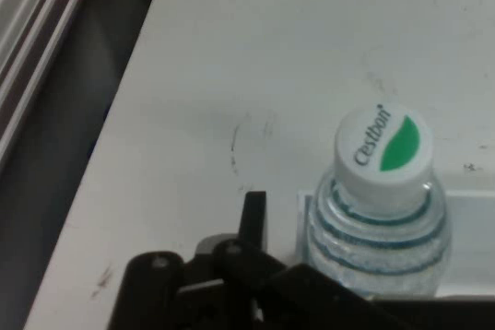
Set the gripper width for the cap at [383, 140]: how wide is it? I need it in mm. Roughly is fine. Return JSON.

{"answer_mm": 30}

